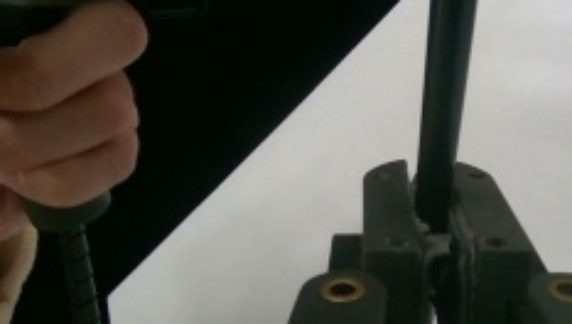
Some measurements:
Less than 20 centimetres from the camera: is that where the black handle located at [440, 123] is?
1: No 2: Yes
2: Yes
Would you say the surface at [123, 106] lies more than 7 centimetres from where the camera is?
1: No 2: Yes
2: Yes
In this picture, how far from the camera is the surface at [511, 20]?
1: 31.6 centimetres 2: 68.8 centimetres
1: 31.6 centimetres
